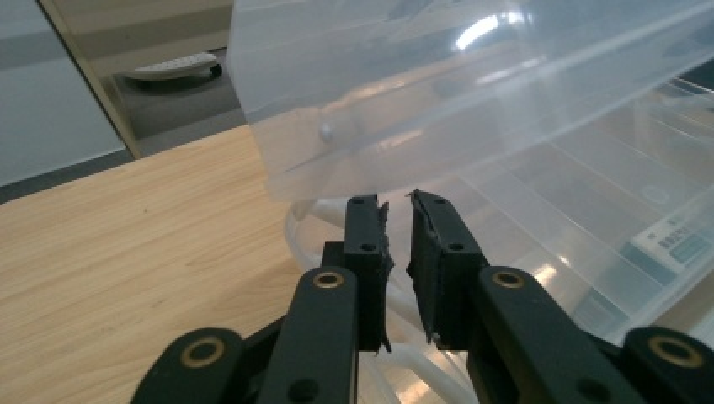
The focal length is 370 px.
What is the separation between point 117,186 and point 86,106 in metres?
1.028

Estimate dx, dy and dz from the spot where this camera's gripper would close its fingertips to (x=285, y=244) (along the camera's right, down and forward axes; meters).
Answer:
(-0.076, 0.032, 0.221)

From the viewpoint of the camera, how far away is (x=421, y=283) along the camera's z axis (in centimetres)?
9.4

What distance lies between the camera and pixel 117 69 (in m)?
1.175

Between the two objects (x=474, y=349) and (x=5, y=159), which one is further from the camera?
(x=5, y=159)

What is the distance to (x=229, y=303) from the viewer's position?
29.4 cm

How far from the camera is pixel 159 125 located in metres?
1.515

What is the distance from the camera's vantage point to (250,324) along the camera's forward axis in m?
0.282

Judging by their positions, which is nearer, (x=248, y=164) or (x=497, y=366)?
(x=497, y=366)

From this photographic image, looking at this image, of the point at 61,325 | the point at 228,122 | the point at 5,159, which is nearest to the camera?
the point at 61,325

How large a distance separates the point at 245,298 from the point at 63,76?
1.209 metres

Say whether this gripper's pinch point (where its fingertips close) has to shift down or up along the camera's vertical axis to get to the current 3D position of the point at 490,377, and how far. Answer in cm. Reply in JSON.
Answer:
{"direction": "down", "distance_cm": 2.6}

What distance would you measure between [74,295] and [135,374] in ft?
0.324

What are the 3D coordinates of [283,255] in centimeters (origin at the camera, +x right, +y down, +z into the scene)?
(-6.6, 4.8, 32.7)

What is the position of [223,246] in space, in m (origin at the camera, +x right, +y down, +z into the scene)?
(-0.123, 0.041, 0.334)

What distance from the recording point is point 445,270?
7.9cm

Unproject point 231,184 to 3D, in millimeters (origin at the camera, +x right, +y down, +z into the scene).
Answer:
(-135, -18, 391)

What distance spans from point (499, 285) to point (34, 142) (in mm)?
1516

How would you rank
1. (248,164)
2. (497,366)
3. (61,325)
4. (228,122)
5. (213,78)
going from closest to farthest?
(497,366), (61,325), (248,164), (228,122), (213,78)

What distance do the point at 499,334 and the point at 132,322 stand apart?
30.7cm

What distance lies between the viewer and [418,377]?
0.251 metres

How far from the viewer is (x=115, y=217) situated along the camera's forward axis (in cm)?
36.0

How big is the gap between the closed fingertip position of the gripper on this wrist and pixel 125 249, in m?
0.313

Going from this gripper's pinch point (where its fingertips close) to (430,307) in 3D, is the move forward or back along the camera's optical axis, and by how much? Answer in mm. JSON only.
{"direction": "back", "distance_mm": 28}

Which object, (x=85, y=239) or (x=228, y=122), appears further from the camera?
(x=228, y=122)

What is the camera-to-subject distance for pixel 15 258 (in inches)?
12.84

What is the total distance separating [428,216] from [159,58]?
4.603 feet
